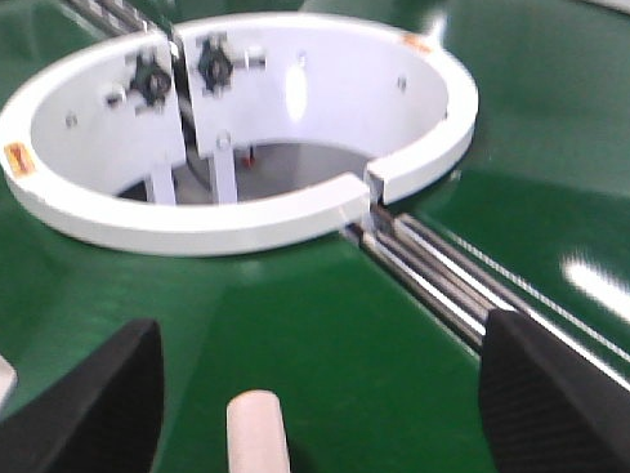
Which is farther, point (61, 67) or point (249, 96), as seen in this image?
point (249, 96)

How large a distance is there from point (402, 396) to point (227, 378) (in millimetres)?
148

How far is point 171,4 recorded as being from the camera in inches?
51.62

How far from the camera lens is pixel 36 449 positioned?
0.251ft

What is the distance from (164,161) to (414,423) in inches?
29.61

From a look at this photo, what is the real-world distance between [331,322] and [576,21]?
93.6 cm

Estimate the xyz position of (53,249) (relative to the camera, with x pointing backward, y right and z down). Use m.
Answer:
(-0.684, -0.278, 0.013)

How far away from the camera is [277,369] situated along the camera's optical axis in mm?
557

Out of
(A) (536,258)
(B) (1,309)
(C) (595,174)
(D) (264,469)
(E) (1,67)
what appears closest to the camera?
(D) (264,469)

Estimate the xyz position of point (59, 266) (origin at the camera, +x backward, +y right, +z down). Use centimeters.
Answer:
(-66.4, -26.3, 3.0)

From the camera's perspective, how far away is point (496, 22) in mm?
1222

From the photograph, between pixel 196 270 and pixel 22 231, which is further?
pixel 22 231

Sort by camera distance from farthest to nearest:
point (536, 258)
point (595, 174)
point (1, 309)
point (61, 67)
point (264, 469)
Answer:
point (61, 67)
point (595, 174)
point (536, 258)
point (1, 309)
point (264, 469)

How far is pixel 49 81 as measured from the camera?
3.000 ft

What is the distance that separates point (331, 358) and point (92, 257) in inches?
11.18

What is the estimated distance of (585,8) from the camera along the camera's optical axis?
50.32 inches

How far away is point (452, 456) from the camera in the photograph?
19.30 inches

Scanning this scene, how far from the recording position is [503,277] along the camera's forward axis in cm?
65.0

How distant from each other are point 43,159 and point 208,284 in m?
0.303

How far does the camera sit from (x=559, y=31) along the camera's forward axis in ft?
3.872

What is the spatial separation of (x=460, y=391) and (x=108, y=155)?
69.6cm

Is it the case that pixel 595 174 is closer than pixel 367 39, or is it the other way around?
pixel 595 174

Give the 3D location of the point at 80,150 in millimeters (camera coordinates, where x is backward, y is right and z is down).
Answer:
(-943, -347, -129)
